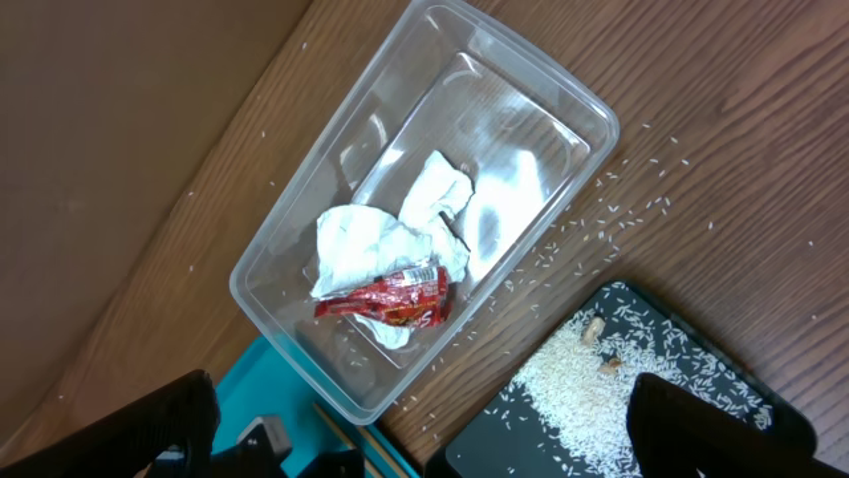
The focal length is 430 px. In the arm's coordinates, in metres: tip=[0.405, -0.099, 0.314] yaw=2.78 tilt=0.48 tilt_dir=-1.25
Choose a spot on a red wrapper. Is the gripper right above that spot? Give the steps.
Red wrapper: at (402, 300)
Spot straight below the gripper: (529, 255)
Error right in the image ≈ -0.115 m
Error up in the image ≈ -0.046 m
Image right, in the arm's axes = (cos(yaw), sin(yaw)) = (cos(2.78), sin(2.78)) = (-0.935, 0.354)
Image up, in the arm's axes = (-sin(yaw), cos(yaw)) = (-0.354, -0.935)
Move = error right * image right + error up * image up = -0.115 * (-0.935, 0.354) + (-0.046) * (-0.354, -0.935) = (0.124, 0.002) m
Target = tip + move = (0.405, -0.099) + (0.124, 0.002) = (0.529, -0.097) m
Length of the move = sqrt(0.124^2 + 0.002^2) = 0.124 m
Lined up (within 0.02 m)? 0.124 >= 0.02, so no
